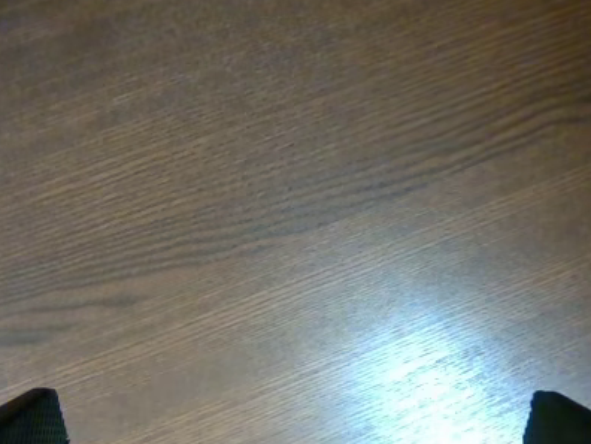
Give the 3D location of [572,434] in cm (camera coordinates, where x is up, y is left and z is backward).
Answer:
(-3.5, -4.6, -7.9)

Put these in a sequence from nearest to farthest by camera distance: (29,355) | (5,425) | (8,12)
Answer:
(5,425) → (8,12) → (29,355)

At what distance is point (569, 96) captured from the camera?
27.2 cm

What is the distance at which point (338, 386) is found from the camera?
273mm

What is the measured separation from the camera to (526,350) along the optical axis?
0.290 m

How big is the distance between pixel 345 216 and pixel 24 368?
184 millimetres

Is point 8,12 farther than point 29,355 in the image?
No

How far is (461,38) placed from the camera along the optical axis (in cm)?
25.8

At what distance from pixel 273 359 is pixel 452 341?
0.105 m

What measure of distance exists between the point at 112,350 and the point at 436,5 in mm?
246

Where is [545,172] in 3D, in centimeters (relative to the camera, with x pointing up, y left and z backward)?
(2.8, -14.2, -27.6)

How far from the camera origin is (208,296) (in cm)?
25.4

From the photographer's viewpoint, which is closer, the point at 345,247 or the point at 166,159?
the point at 166,159

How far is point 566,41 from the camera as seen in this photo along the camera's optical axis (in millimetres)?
268

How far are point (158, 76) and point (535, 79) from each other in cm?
20.0

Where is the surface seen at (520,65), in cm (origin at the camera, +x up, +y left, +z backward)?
(8.5, -12.2, -26.5)

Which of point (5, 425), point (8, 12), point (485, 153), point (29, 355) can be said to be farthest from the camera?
point (485, 153)

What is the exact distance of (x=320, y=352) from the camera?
0.269 meters

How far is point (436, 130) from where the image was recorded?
262 mm

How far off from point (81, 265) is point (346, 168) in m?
0.145

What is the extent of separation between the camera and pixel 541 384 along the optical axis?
29.5 centimetres

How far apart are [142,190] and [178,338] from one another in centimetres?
8.0

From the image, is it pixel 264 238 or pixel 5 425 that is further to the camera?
pixel 264 238
